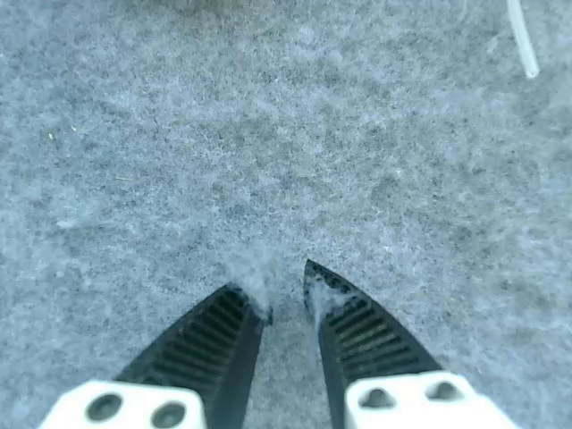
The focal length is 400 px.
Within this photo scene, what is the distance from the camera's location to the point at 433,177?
131 millimetres

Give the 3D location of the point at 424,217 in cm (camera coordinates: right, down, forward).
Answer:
(4.5, 0.1, 13.1)

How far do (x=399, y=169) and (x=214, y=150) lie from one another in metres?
0.062

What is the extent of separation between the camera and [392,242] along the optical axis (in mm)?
131

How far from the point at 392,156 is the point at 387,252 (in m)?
0.031

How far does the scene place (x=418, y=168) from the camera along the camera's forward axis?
0.132 m

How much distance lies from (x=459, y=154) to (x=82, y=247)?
0.130 metres

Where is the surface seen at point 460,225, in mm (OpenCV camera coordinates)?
(56, 4, 130)

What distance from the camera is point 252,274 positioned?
0.133 meters

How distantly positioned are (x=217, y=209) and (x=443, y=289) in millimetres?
78

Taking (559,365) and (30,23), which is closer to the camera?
(559,365)

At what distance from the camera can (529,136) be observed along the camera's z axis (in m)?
0.130

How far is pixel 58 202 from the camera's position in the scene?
141 mm

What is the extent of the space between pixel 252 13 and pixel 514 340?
5.39 inches

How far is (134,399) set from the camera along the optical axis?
0.068 m

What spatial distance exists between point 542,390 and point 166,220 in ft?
0.432

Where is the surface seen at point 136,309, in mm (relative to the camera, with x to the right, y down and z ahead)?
(-51, 32, 137)

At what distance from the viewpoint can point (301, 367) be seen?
0.430 feet

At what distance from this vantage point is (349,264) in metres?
0.132
